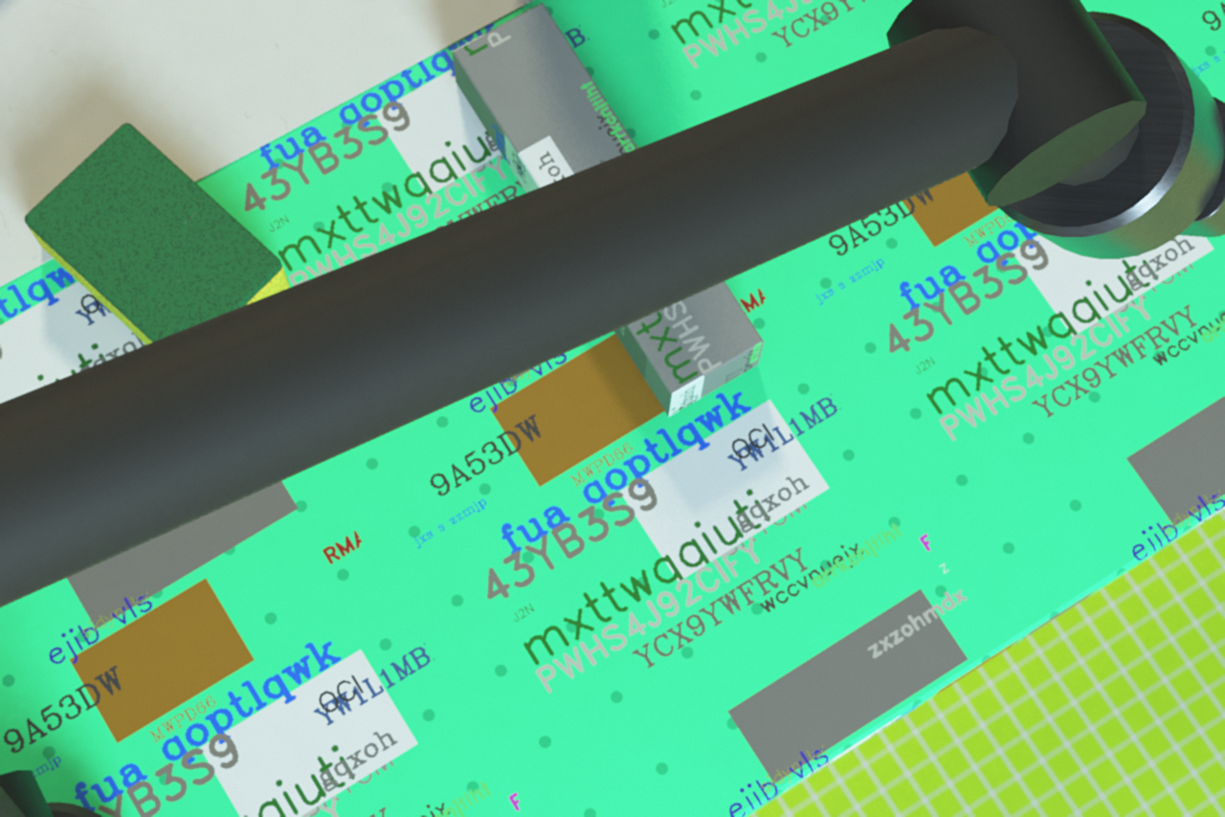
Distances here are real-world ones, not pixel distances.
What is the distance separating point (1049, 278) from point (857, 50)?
0.142 metres

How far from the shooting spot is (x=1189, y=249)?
1.048 m

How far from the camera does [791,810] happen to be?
1702 millimetres

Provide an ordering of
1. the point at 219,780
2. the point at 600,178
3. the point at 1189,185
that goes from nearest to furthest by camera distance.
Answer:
the point at 600,178 < the point at 1189,185 < the point at 219,780

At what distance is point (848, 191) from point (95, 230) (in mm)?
494

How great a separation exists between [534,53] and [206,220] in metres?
0.167

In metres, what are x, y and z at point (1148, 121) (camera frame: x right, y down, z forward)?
(0.170, -0.091, 0.717)

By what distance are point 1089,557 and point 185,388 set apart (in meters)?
0.596

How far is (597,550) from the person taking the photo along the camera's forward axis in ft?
3.296

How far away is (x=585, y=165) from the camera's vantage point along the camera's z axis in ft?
3.332

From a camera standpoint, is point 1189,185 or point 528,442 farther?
point 528,442

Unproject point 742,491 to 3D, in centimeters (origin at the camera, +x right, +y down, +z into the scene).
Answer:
(5.8, 3.7, 101.3)

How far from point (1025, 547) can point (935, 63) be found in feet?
1.387

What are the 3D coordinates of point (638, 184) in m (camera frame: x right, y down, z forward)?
(0.007, -0.057, 0.573)

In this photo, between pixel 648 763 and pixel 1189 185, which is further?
pixel 648 763

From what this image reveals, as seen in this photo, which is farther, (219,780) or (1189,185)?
(219,780)

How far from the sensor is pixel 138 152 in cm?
101.4

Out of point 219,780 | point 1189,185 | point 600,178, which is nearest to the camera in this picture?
point 600,178

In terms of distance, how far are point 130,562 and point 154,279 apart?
12.5cm

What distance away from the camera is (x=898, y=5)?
3.540ft

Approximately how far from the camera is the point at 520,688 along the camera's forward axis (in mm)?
987

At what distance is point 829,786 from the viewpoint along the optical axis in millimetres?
1707

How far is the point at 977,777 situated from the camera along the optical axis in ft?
5.614
